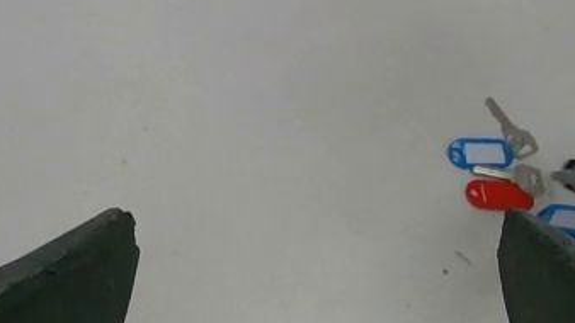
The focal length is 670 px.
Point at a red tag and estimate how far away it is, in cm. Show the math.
Pixel: (500, 196)
Endpoints: (466, 195), (528, 195)
Span in pixels = 528 - 466 = 62 px
Physical span ≈ 4.4 cm
Distance = focal length · physical span / span in pixels = 670 · 4.4 / 62 = 47.5 cm
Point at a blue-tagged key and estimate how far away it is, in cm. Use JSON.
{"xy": [463, 152], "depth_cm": 46.4}
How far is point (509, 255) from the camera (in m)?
0.144
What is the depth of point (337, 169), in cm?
43.9
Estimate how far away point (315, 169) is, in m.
0.435
